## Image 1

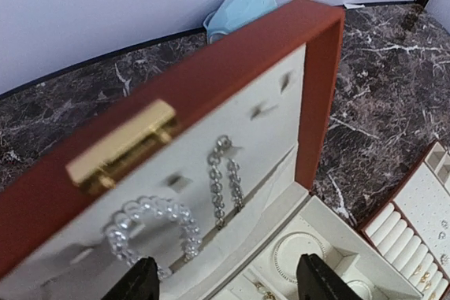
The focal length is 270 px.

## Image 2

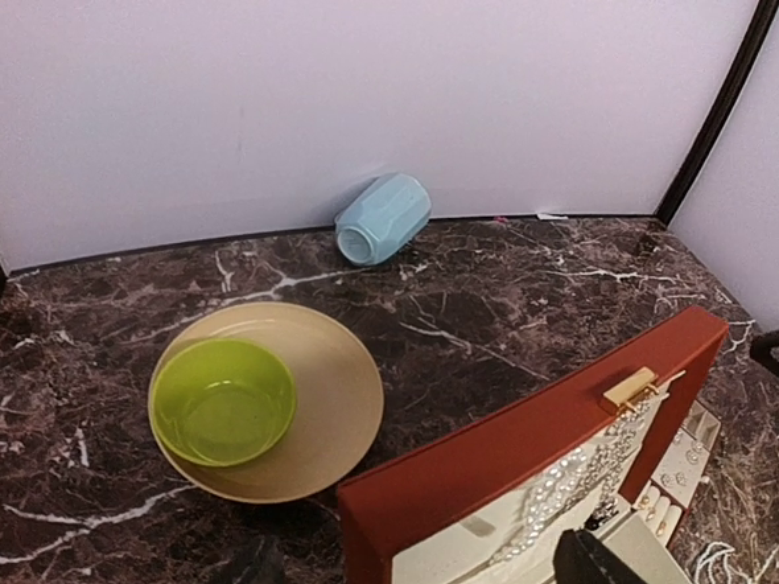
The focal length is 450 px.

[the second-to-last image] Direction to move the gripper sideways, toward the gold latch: left.
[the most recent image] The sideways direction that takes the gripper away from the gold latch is left.
